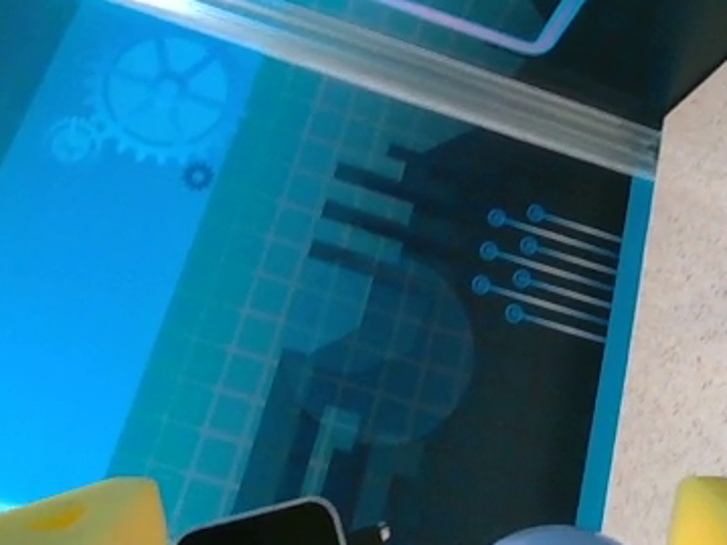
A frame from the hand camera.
sensor-to-spot at pixel (223, 452) distance:
71.0 centimetres
sensor-to-spot at pixel (580, 422) distance:
76.3 centimetres
sensor-to-spot at pixel (566, 381) distance:
77.3 centimetres
sensor-to-spot at pixel (13, 217) distance:
73.7 centimetres
sensor-to-spot at pixel (152, 17) distance:
81.0 centimetres
